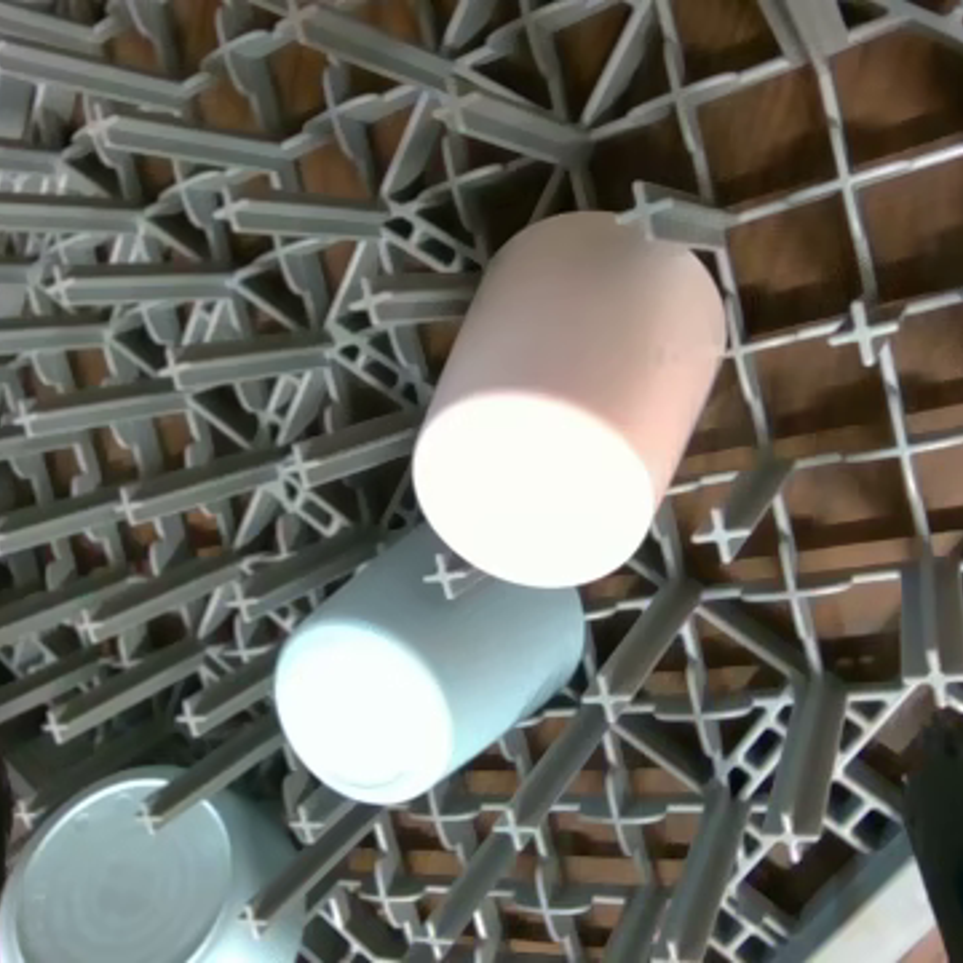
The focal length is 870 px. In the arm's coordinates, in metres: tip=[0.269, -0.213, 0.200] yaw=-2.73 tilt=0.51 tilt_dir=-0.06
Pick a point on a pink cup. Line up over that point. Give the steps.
Pink cup: pixel (589, 343)
Spot straight below the gripper: (711, 519)
Offset right in the picture ~ -0.026 m
Offset up in the picture ~ 0.042 m
Picture right, in the arm's axes = (cos(yaw), sin(yaw)) = (cos(-2.73), sin(-2.73)) = (-0.916, -0.400)
Picture up, in the arm's axes = (-sin(yaw), cos(yaw)) = (0.400, -0.916)
Move = offset right * picture right + offset up * picture up = -0.026 * (-0.916, -0.400) + 0.042 * (0.400, -0.916) = (0.041, -0.028) m
Goal = tip + move = (0.269, -0.213) + (0.041, -0.028) = (0.310, -0.241) m
Distance to move = sqrt(0.041**2 + (-0.028)**2) = 0.050 m
Lined up already (within 0.02 m)? 0.050 >= 0.02, so no
